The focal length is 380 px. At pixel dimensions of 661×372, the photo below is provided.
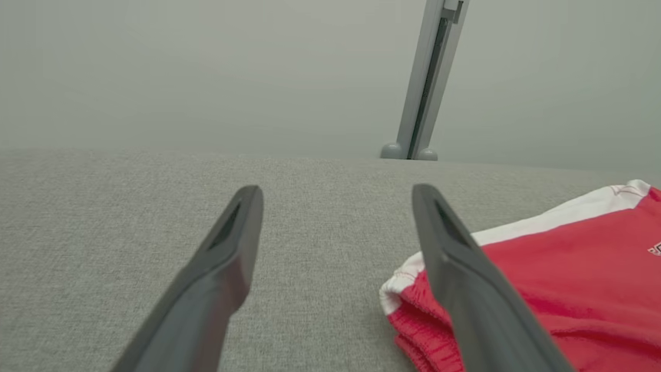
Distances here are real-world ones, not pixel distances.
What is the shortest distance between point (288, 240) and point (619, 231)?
0.850 ft

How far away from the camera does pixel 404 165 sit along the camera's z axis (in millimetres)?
391

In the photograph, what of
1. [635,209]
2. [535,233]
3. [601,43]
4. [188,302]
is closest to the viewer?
[188,302]

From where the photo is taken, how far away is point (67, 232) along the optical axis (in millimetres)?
254

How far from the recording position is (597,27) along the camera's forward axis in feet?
1.978

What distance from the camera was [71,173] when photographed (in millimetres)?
323

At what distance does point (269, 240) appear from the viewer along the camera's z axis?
0.853 feet

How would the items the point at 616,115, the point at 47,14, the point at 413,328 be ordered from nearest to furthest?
the point at 413,328 < the point at 47,14 < the point at 616,115

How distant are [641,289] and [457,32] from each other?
49.2cm

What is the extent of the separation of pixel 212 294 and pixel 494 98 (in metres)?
0.702

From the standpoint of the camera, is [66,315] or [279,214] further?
[279,214]

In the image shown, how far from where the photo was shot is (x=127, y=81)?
0.631 metres

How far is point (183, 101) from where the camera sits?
655 millimetres

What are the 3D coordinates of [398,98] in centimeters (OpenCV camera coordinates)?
(12.5, -15.8, 67.7)

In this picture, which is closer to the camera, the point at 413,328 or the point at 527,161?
the point at 413,328

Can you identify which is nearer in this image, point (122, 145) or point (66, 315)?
point (66, 315)

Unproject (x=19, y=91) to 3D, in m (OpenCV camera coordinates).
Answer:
(-0.518, -0.158, 0.625)

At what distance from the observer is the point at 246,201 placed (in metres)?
0.095

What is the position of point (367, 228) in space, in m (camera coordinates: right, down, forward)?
(0.028, 0.032, 0.281)

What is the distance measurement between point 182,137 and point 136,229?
0.470m

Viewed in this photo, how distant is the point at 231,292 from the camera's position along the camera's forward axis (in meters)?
0.081

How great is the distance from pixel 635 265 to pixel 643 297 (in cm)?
3.4

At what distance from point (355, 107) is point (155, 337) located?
64.6 cm
